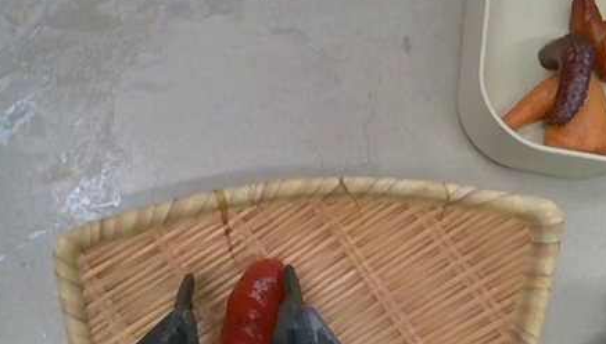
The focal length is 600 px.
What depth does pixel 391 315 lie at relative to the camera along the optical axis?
0.959 feet

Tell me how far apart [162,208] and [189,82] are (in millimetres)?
90

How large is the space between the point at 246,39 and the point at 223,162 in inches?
2.91

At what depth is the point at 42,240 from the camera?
30.4 centimetres

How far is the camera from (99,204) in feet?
1.02

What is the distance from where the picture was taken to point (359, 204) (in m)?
0.28

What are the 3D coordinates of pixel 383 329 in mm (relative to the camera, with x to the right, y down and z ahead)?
(40, 78, 293)

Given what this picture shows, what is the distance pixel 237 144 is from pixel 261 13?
8.0cm

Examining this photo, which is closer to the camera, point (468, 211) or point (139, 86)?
point (468, 211)

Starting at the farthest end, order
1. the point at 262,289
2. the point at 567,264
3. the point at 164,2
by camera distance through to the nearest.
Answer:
the point at 164,2 > the point at 567,264 > the point at 262,289

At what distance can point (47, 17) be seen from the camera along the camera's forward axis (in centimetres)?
33.8

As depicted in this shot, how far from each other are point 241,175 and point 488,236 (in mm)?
130

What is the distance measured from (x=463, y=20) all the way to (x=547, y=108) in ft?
0.24

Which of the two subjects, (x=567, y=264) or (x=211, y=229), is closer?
(x=211, y=229)

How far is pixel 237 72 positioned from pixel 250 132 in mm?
36

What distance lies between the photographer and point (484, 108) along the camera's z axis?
0.30 m

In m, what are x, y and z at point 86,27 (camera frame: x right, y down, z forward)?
(-0.123, -0.082, 0.338)

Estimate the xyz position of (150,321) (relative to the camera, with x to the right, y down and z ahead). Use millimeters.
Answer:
(-73, 71, 278)

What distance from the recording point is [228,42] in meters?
0.34

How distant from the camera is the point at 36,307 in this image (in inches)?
11.59

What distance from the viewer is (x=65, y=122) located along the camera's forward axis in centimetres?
32.2

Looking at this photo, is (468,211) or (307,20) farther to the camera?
(307,20)

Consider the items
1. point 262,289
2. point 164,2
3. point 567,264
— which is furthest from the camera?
point 164,2
